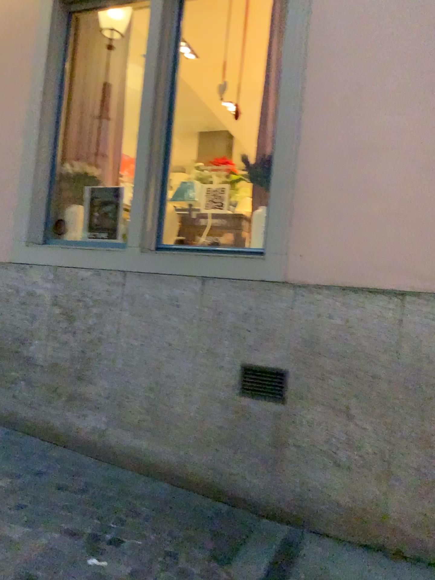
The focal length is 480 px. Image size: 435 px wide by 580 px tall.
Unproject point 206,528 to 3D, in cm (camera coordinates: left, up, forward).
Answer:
(6, -133, 261)

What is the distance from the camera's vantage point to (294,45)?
307 cm

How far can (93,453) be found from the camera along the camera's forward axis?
3.33 metres

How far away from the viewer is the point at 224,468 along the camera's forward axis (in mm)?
2980

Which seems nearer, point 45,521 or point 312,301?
point 45,521

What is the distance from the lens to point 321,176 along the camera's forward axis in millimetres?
2938

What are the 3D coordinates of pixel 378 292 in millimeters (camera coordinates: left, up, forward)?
(-932, -50, 2760)

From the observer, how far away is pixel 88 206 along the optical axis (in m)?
3.82

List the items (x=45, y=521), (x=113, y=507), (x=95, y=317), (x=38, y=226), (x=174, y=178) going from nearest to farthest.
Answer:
1. (x=45, y=521)
2. (x=113, y=507)
3. (x=95, y=317)
4. (x=38, y=226)
5. (x=174, y=178)

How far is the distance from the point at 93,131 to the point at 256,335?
246cm

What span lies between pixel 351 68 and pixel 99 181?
226cm

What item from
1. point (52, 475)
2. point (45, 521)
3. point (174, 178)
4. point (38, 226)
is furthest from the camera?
point (174, 178)

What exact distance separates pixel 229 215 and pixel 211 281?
1.22 m

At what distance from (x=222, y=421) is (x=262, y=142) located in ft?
7.01

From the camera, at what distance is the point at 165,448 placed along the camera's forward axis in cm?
314

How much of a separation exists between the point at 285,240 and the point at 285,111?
2.73 feet

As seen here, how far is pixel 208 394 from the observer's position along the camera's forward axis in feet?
10.1

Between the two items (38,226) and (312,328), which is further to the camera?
(38,226)

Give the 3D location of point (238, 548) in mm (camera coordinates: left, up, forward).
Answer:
(-108, -1348, 2439)

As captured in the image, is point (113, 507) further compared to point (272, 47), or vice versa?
point (272, 47)

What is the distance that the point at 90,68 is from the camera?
426 cm

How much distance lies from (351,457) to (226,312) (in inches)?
44.2

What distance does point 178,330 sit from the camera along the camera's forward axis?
10.5ft
